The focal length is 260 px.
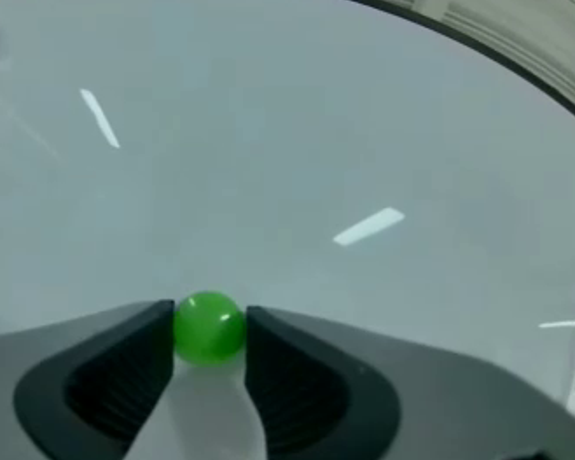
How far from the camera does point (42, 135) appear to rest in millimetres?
119

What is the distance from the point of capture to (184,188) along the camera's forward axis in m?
0.13

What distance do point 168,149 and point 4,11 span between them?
0.38 m

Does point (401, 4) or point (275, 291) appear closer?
point (275, 291)

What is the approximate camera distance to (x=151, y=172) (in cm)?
13.0

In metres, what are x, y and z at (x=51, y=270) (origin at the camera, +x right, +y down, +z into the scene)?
(-0.120, 0.029, 0.106)

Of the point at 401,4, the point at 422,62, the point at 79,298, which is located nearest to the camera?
the point at 79,298

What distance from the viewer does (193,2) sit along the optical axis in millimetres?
176

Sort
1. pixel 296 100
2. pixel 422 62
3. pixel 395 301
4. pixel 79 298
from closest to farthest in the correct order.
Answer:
pixel 79 298 → pixel 395 301 → pixel 296 100 → pixel 422 62

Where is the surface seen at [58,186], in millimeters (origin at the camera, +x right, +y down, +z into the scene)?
(-132, -20, 116)

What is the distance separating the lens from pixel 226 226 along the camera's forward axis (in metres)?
0.13

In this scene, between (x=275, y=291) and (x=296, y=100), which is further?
(x=296, y=100)

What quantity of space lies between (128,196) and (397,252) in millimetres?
147

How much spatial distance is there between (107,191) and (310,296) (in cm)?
12.0

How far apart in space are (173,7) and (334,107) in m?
0.18

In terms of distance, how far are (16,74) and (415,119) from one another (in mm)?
332

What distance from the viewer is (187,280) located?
12.1 centimetres

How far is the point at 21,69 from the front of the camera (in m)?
0.12

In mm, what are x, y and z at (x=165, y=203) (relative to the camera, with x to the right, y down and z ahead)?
(-63, -12, 128)

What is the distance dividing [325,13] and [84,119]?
22.7cm

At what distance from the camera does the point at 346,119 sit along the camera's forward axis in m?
0.16

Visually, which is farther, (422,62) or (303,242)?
(422,62)

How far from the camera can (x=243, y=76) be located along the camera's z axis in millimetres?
159
